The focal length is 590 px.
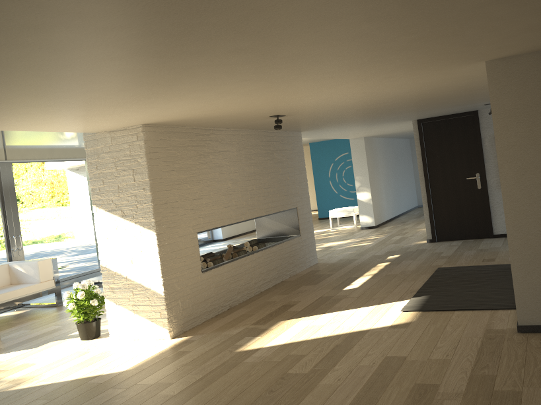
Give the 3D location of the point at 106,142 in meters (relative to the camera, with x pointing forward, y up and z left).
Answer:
(5.44, 0.56, 1.51)

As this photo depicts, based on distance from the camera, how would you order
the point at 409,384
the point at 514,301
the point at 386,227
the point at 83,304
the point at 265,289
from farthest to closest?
the point at 386,227
the point at 265,289
the point at 83,304
the point at 514,301
the point at 409,384

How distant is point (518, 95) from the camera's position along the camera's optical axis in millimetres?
4010

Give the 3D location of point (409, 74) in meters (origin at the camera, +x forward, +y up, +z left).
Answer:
(4.30, 0.95, -1.04)

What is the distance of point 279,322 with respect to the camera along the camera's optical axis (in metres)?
5.40

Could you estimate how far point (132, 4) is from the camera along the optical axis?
6.39ft

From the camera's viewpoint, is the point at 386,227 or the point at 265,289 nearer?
the point at 265,289

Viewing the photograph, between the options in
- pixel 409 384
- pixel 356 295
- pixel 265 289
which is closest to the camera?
pixel 409 384

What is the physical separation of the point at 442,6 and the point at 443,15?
17 centimetres

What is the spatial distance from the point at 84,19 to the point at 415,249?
7406 mm

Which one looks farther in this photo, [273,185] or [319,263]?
[319,263]

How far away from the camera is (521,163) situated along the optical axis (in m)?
4.04

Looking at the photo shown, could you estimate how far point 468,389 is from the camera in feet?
10.8

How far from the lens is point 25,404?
410 cm

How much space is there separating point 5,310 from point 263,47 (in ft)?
22.0

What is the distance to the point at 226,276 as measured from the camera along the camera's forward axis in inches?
248

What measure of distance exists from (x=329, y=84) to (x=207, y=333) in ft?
8.33

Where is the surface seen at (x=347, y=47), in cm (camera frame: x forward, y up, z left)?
(306, 82, -41)

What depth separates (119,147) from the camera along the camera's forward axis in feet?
17.6

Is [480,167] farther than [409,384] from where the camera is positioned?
Yes

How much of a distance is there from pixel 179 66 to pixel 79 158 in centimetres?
762

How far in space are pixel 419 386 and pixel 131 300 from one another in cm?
298

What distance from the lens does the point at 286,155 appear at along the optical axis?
8.03 m
